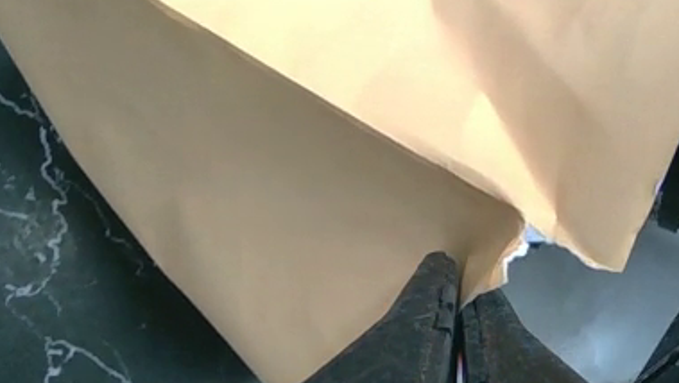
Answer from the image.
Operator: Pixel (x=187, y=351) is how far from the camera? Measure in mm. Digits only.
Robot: 388
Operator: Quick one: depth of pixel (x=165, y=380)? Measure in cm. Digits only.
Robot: 38.3
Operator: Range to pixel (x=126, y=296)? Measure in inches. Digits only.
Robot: 15.2
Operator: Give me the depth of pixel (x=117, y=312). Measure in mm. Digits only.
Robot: 383
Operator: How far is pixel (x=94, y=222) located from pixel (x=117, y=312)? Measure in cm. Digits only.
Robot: 4.3
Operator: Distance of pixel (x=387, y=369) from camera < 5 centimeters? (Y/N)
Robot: N
